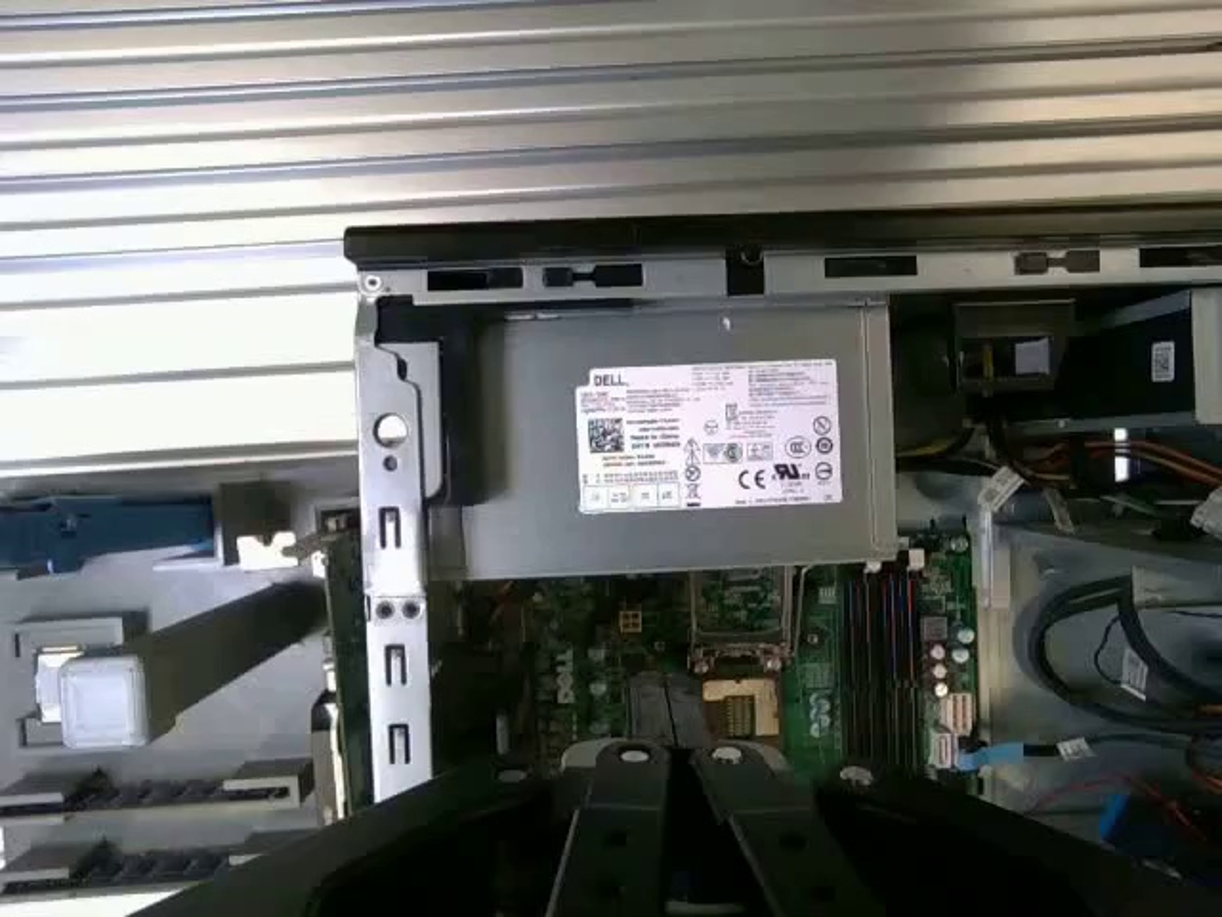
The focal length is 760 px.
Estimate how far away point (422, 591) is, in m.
0.208
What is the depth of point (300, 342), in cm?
37.6
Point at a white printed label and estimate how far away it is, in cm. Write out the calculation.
Position in the image: (707, 434)
Opposite edges: (577, 442), (838, 430)
Size in pixels = sqrt((838 - 577)**2 + (442 - 430)**2) = 261 px
True size ~ 7.7 cm
Depth = focal length * true size / size in pixels = 760 * 7.7 / 261 = 22.4 cm
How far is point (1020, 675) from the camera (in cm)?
38.2
